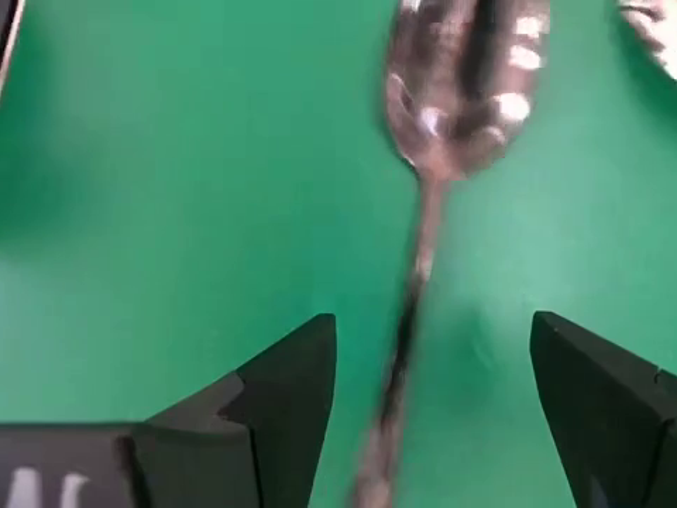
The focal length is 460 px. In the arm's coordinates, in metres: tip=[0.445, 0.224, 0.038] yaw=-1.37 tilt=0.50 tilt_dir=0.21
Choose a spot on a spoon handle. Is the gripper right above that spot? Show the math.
Spoon handle: at (373, 487)
Spot straight below the gripper: (421, 331)
Offset right in the image ≈ -0.014 m
Offset up in the image ≈ -0.045 m
Image right, in the arm's axes = (cos(yaw), sin(yaw)) = (cos(-1.37), sin(-1.37)) = (0.199, -0.980)
Image up, in the arm's axes = (-sin(yaw), cos(yaw)) = (0.980, 0.199)
Move = offset right × image right + offset up × image up = -0.014 × (0.199, -0.980) + (-0.045) × (0.980, 0.199) = (-0.047, 0.005) m
New position = tip + move = (0.445, 0.224) + (-0.047, 0.005) = (0.398, 0.229) m
Distance to move = √((-0.047)² + 0.005²) = 0.047 m
Lined up (within 0.02 m)? 0.047 ≥ 0.02, so no
